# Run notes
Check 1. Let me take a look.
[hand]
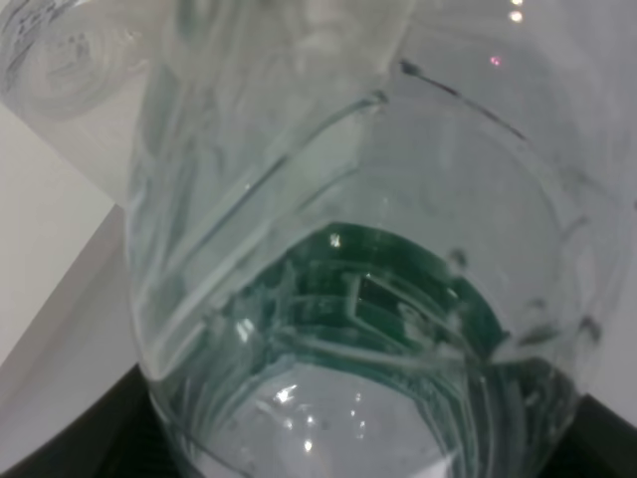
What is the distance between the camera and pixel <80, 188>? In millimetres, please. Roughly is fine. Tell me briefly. Roughly 271 millimetres from the viewpoint.
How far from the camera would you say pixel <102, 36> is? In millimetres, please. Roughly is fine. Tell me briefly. Its depth is about 220 millimetres.
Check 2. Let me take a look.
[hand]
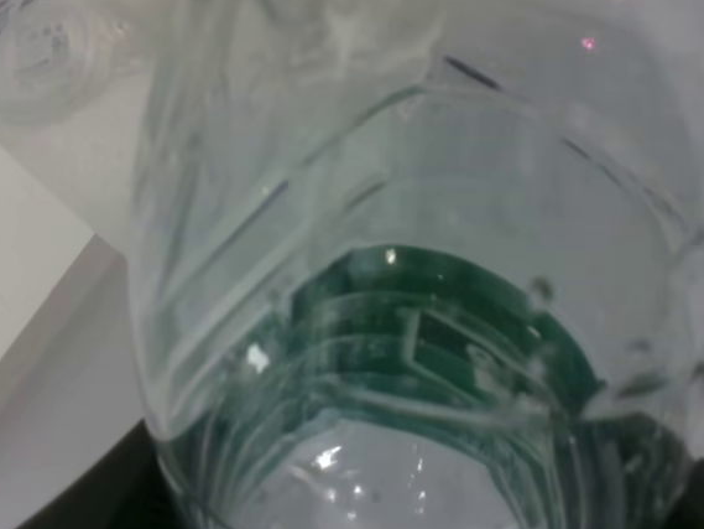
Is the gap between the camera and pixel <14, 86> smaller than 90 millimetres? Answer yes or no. No
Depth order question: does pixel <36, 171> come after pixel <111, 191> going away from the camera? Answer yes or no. No
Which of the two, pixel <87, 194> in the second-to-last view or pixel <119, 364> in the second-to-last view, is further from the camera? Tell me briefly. I think pixel <119, 364> in the second-to-last view.
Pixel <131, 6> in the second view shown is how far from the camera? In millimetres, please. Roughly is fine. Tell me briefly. That's 234 millimetres.
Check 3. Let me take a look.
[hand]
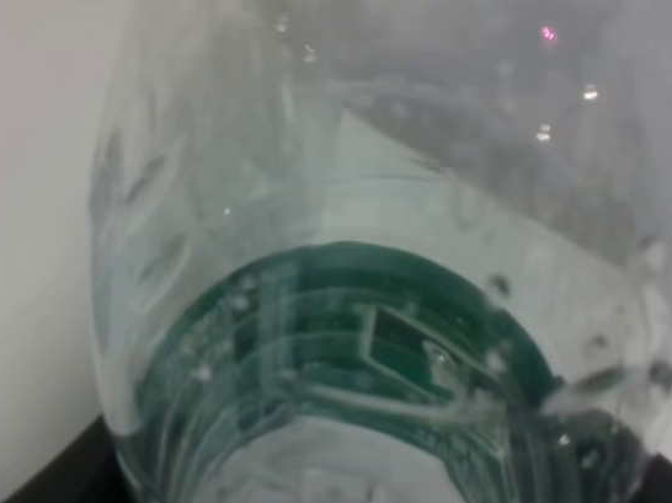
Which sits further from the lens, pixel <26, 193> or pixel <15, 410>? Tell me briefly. Pixel <26, 193>, by depth.
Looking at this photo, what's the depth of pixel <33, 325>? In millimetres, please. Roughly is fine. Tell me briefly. I'd say 273 millimetres.
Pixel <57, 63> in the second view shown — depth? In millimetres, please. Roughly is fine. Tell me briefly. Maybe 224 millimetres.
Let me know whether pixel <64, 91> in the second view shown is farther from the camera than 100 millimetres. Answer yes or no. Yes
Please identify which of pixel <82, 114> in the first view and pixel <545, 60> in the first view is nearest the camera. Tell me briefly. Pixel <82, 114> in the first view, I think.
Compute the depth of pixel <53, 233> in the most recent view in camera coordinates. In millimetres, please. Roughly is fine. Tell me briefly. That's 302 millimetres.
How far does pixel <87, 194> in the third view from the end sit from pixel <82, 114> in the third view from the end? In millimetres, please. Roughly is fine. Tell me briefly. Around 51 millimetres, point to point.
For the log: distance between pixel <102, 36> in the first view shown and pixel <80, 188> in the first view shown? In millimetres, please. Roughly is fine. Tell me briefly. That's roughly 77 millimetres.
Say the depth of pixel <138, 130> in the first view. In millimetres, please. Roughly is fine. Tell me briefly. Pixel <138, 130> in the first view sits about 264 millimetres away.
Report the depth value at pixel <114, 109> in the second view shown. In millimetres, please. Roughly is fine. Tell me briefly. Maybe 260 millimetres.
